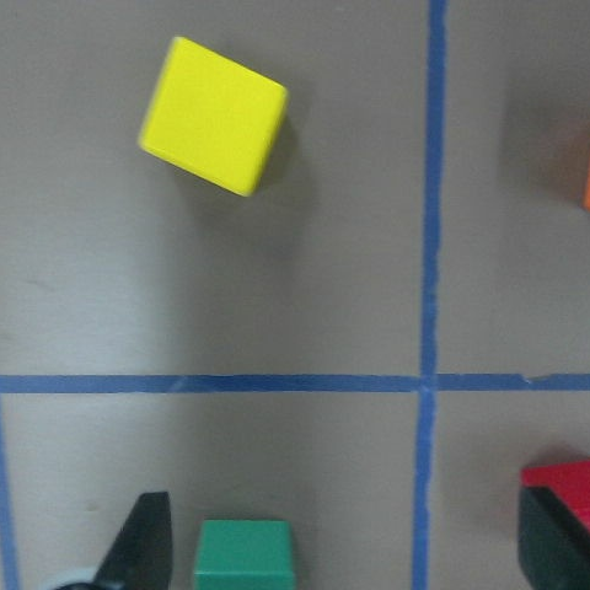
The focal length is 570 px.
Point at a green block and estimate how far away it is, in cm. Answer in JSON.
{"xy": [241, 553], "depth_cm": 32.8}
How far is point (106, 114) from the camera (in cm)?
31.9
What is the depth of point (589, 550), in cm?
11.3
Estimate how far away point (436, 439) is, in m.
0.358
